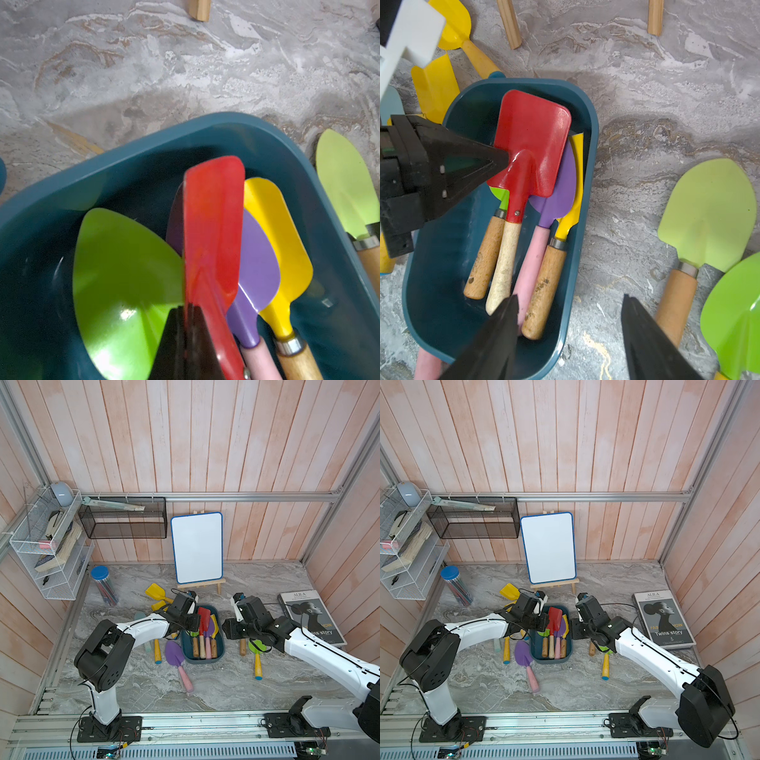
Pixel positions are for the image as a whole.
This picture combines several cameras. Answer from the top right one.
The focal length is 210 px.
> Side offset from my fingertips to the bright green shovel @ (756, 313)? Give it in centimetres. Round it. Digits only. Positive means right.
16
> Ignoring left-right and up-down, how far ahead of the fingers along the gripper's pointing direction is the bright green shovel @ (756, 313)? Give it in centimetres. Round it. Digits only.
6
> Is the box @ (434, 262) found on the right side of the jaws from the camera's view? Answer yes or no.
No
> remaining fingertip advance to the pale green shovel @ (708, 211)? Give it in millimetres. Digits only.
114
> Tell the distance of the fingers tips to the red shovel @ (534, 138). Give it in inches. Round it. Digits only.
6
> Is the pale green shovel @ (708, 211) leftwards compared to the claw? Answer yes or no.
No
